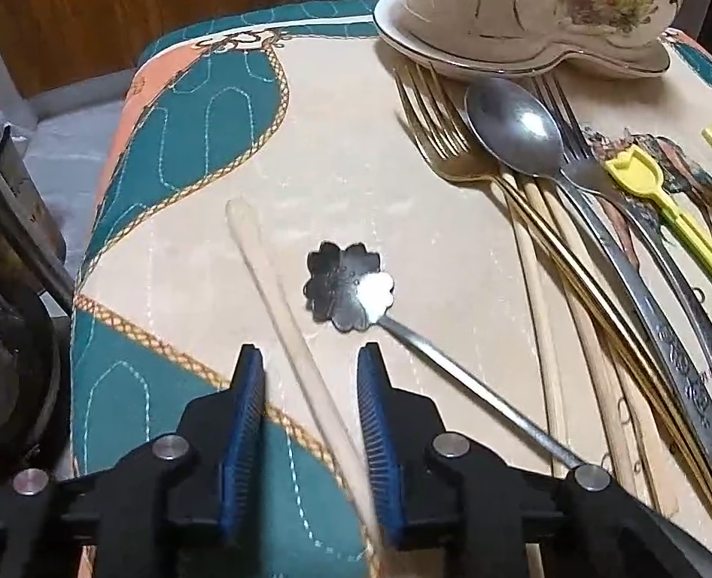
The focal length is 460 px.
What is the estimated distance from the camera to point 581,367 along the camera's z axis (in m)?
0.133

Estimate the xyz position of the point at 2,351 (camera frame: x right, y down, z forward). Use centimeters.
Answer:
(-46.4, 9.6, 48.3)

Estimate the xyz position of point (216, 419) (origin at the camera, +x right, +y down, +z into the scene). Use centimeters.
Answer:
(-2.8, 2.7, 9.0)

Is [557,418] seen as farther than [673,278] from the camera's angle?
No

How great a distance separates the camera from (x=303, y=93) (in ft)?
0.653

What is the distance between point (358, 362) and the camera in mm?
126

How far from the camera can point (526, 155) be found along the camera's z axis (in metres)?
0.166

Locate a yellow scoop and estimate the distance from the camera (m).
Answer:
(687, 227), 0.162 m

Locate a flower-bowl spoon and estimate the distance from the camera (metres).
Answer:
(350,282), 0.147 metres

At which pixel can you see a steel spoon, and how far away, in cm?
(523, 131), 16.6 cm

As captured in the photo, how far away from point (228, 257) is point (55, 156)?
42.73 inches

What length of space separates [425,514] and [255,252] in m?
0.106

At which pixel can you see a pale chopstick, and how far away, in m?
[277, 301], 0.142 m

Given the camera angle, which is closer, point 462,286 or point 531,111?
point 462,286

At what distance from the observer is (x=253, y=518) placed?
0.107 meters

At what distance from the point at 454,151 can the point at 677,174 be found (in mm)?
119

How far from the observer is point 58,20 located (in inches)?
30.69

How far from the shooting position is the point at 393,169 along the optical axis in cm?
17.6

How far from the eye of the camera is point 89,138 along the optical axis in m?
0.956

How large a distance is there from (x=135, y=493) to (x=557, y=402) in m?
0.113

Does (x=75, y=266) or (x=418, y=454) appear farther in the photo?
(x=75, y=266)
